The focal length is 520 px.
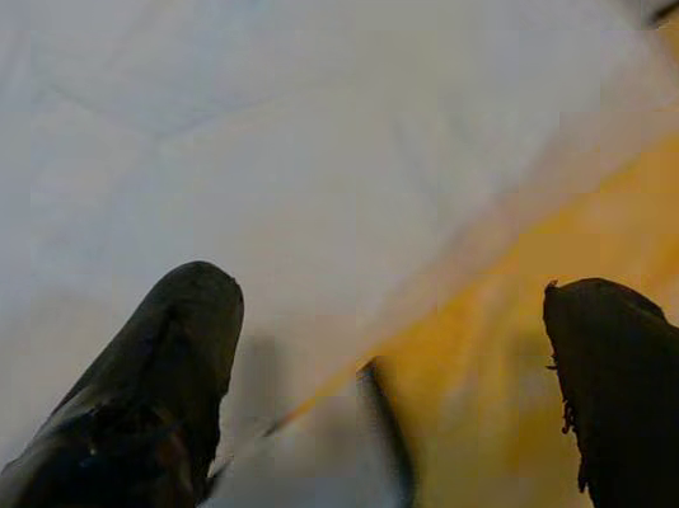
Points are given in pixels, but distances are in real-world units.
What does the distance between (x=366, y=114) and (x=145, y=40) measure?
8.2 cm

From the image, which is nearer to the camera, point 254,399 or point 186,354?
point 186,354

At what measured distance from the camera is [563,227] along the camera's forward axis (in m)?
0.175

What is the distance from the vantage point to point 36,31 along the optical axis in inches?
6.91

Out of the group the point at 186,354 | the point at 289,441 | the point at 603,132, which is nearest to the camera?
the point at 186,354

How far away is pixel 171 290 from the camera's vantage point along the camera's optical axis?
8.9cm

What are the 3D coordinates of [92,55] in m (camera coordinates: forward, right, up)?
(0.176, -0.084, 0.067)

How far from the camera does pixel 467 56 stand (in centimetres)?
20.3

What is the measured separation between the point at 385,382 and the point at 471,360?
1.02 inches

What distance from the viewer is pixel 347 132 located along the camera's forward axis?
0.181 meters

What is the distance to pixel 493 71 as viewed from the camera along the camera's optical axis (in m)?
0.202

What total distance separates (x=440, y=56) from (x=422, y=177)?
0.187ft

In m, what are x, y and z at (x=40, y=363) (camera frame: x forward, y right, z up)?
(0.140, -0.080, -0.029)

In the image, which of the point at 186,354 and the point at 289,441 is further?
the point at 289,441

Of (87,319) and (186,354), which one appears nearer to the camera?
(186,354)

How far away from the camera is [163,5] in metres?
0.188

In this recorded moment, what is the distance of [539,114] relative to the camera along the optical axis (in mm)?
197

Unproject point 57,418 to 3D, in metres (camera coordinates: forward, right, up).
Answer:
(0.063, -0.034, -0.020)

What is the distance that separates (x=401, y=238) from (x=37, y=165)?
0.374ft

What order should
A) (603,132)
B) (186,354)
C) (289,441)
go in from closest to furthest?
(186,354) → (289,441) → (603,132)

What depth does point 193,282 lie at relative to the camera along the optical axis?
3.67 inches

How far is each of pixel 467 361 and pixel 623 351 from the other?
0.251 feet

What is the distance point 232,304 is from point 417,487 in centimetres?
7.9
